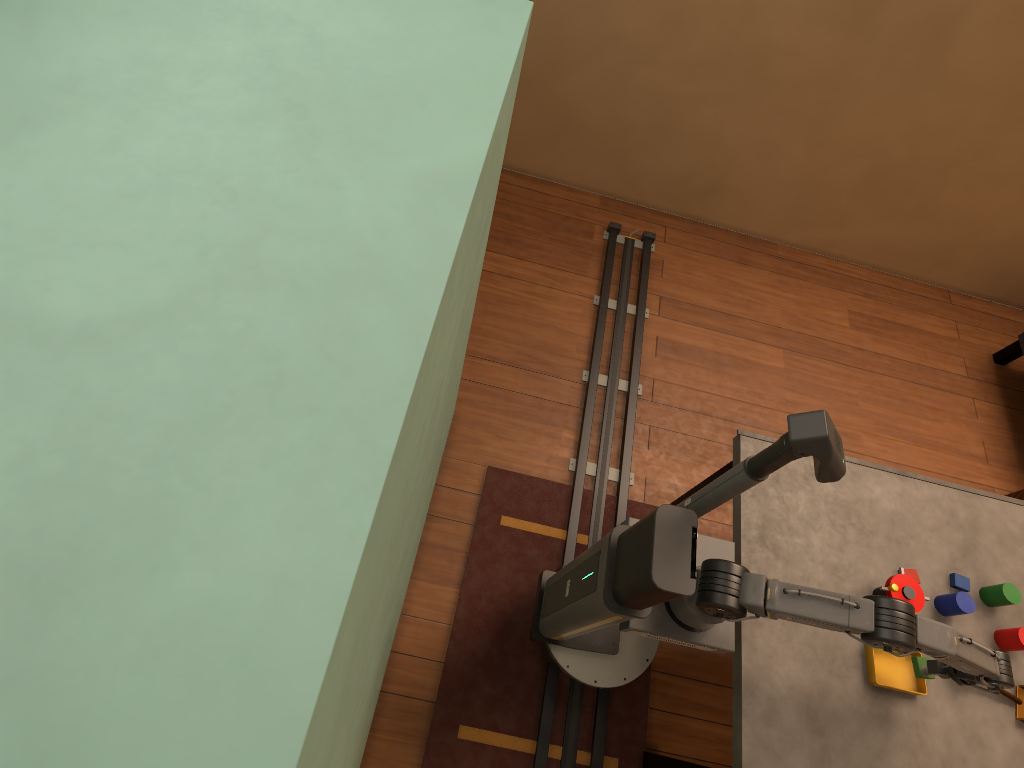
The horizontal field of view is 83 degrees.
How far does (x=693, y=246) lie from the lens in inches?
131.62

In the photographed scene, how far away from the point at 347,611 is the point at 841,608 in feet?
3.726

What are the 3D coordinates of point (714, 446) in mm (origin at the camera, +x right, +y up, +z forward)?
(957, -295, 2757)

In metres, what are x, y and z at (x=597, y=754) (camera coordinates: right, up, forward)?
(0.301, -1.305, 2.053)

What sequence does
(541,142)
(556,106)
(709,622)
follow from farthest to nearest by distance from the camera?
(541,142) → (556,106) → (709,622)

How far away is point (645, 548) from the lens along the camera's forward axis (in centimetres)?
121.7

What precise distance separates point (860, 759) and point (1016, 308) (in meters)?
3.323

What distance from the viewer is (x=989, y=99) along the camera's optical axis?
8.400ft

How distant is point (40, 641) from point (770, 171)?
3394 millimetres

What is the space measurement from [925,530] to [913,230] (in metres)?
2.100

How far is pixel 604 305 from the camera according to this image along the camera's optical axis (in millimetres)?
2985

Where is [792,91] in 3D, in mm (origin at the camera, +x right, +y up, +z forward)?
(1294, 1349, 2690)

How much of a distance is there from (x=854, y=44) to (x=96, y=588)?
3.124 m

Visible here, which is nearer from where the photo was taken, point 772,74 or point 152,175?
point 152,175

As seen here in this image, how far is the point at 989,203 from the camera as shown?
2993 mm

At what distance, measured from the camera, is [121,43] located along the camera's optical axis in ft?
2.745

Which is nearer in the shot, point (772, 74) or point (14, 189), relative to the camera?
point (14, 189)

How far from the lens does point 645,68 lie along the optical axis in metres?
2.725

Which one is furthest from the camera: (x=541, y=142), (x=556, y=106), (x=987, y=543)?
(x=541, y=142)

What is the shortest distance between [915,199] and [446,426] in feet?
9.101

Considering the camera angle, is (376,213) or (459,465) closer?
(376,213)

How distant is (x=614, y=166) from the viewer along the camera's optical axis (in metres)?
3.225

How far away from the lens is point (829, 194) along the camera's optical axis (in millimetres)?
3123
